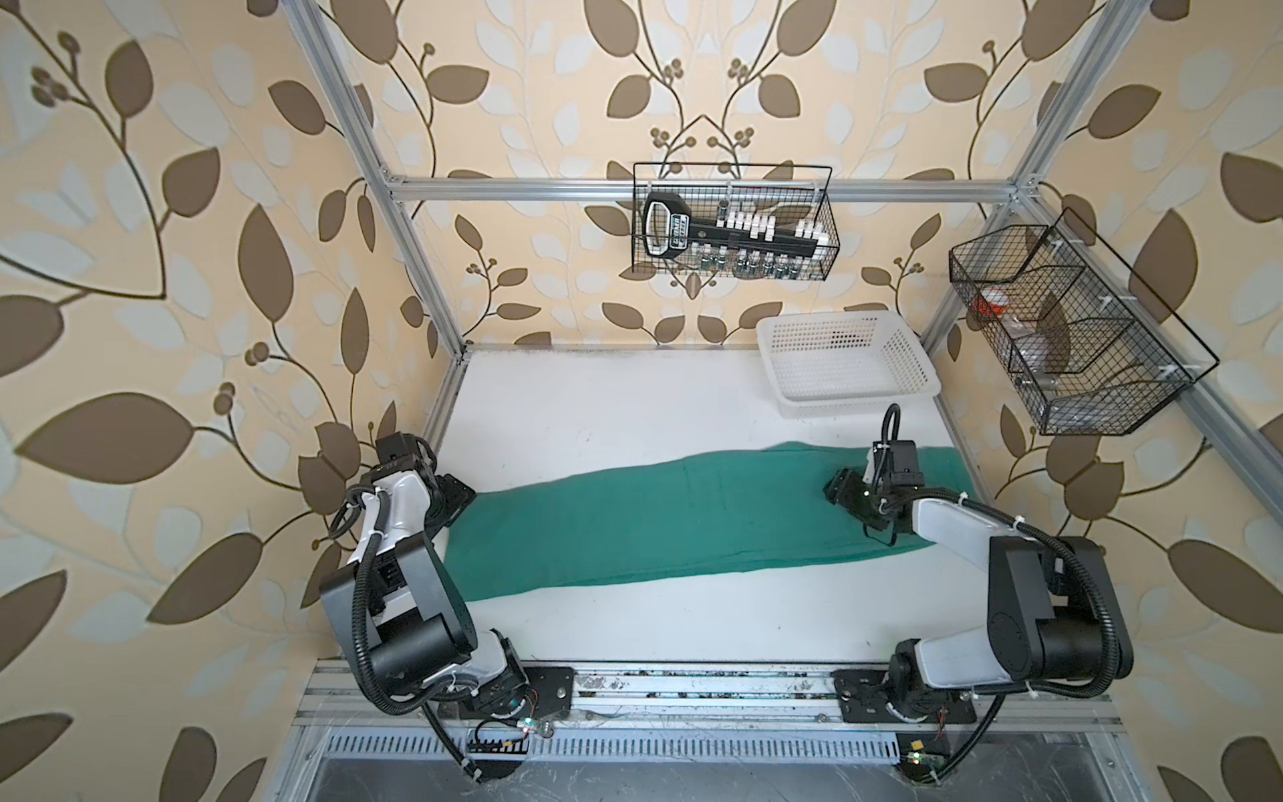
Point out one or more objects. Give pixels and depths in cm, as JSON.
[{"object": "white plastic laundry basket", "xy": [817, 363], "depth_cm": 119.5}, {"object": "red capped item in basket", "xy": [989, 300], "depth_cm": 89.0}, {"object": "black handheld tool in basket", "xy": [669, 226], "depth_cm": 86.0}, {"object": "aluminium frame back bar", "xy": [403, 190], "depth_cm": 92.8}]
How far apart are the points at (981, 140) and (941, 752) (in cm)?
99.9
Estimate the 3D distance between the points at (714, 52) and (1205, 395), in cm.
81.3
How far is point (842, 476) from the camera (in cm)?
88.1
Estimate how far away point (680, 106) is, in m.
0.836
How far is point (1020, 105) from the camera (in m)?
0.837
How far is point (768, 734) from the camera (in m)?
0.725
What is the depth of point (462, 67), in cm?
79.8
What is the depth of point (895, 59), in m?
0.787
